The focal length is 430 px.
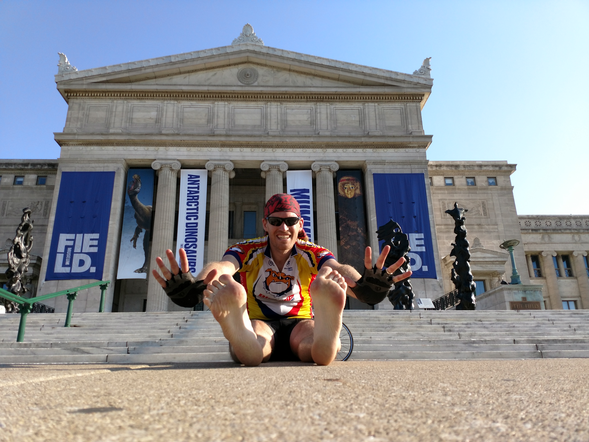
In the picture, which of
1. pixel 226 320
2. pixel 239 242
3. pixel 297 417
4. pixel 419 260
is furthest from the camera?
pixel 419 260

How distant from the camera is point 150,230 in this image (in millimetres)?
21750

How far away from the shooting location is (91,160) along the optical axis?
2244 cm

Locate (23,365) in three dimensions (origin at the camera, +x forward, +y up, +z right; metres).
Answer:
(5.24, -1.78, -3.34)

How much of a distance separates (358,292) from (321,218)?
19254 mm

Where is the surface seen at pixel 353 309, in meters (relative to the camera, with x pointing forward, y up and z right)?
(23.77, -4.94, 3.32)

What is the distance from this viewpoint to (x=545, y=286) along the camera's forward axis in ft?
91.7

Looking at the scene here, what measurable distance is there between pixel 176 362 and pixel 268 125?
1945 centimetres

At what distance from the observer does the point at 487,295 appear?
50.3ft

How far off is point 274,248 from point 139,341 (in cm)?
521

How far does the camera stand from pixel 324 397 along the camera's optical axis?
1.57 metres

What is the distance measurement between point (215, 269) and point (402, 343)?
565cm

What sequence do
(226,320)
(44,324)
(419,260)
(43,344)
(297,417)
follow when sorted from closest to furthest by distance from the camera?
(297,417) < (226,320) < (43,344) < (44,324) < (419,260)

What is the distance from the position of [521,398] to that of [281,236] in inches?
85.4

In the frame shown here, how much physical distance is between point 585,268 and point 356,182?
17.7 metres

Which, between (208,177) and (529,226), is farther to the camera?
(529,226)

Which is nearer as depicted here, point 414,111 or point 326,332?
point 326,332

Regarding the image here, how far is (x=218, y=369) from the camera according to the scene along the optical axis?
2.93m

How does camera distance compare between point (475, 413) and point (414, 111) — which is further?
point (414, 111)

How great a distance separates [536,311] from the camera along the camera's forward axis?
11391mm

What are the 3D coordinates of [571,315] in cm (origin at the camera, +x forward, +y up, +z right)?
(1088, -243, 708)

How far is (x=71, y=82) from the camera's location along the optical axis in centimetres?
2347

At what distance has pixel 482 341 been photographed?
7.41 metres
